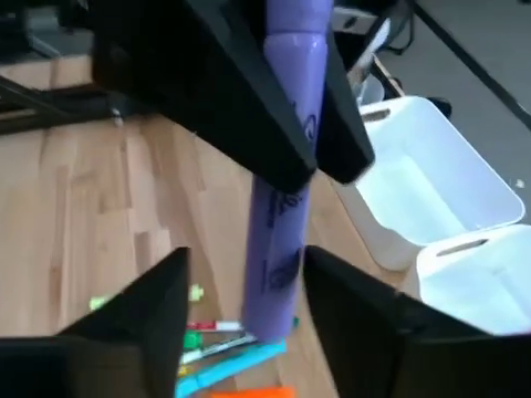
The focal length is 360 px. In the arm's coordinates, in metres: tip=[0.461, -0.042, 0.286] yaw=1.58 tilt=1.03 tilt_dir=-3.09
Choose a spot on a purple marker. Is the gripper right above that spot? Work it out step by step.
Purple marker: at (282, 210)
Where the gripper would land: (250, 260)
Offset right in the picture ≈ 0.009 m
Offset up in the picture ≈ 0.006 m
Picture right, in the arm's axes = (cos(yaw), sin(yaw)) = (cos(1.58), sin(1.58)) = (-0.009, 1.000)
Picture up, in the arm's axes = (-sin(yaw), cos(yaw)) = (-1.000, -0.009)
Move = offset right × picture right + offset up × picture up = 0.009 × (-0.009, 1.000) + 0.006 × (-1.000, -0.009) = (-0.006, 0.009) m
New position = tip + move = (0.461, -0.042) + (-0.006, 0.009) = (0.455, -0.033) m
Length of the move = √((-0.006)² + 0.009²) = 0.011 m
Lined up (within 0.02 m)? 0.011 < 0.02, so yes
